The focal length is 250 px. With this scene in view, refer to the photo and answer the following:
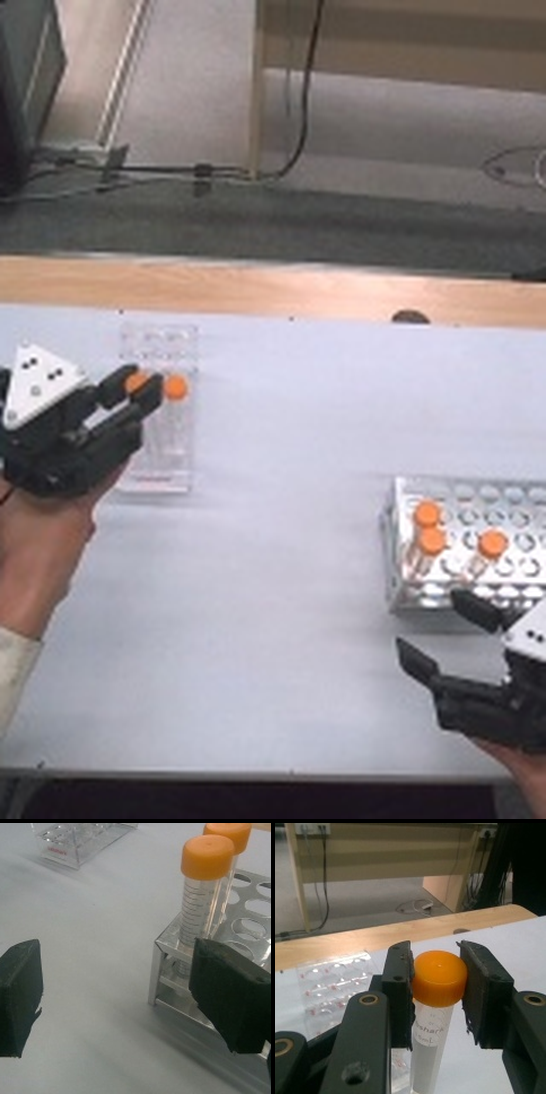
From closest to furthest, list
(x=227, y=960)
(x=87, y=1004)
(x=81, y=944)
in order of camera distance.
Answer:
(x=227, y=960) < (x=87, y=1004) < (x=81, y=944)

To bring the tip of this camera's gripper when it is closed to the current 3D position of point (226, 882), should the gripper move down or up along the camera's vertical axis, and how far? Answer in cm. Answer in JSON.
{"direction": "up", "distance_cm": 4.8}

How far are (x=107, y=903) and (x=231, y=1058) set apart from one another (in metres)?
0.198

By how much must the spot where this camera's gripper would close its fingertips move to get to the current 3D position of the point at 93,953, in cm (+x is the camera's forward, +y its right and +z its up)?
(12.6, -3.4, 1.1)

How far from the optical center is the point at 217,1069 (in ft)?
0.578

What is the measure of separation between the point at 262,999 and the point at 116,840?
37.4 cm

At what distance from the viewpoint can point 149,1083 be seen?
0.548 feet

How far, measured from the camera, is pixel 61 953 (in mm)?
237

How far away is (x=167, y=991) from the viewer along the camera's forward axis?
0.642 feet

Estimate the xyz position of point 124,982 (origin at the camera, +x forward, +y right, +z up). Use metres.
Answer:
(0.218, -0.010, -0.021)

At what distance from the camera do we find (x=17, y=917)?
26.9 cm

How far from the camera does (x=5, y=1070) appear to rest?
0.539 feet

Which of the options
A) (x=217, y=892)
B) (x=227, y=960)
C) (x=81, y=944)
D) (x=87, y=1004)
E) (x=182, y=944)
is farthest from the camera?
(x=81, y=944)

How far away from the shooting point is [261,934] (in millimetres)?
155

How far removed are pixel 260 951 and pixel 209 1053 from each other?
0.270 ft

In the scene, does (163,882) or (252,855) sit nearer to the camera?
(163,882)

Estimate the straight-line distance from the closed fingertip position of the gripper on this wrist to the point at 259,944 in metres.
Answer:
0.086

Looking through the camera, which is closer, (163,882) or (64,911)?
(64,911)

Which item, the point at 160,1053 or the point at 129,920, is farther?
the point at 129,920

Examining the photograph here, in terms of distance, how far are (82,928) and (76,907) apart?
39 mm

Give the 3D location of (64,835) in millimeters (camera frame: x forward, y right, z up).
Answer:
(308, -92, 160)

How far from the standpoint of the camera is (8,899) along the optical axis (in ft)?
0.957

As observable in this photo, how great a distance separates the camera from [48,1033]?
184 millimetres

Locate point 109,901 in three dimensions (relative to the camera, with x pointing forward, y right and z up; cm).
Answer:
(29.1, -3.2, 6.8)

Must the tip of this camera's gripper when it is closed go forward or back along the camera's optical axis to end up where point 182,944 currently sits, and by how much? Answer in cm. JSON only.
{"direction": "forward", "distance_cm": 3.7}

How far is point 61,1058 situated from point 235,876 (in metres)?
0.188

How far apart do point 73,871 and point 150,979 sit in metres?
0.226
